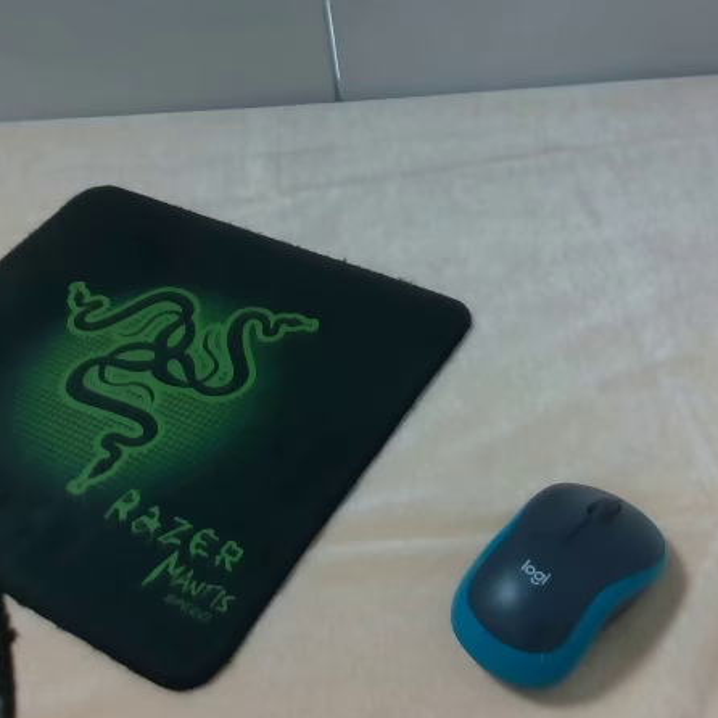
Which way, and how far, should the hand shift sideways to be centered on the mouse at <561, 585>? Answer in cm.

Close to 7.7 centimetres to the right.

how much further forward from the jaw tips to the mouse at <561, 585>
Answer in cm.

Around 21.1 centimetres forward.

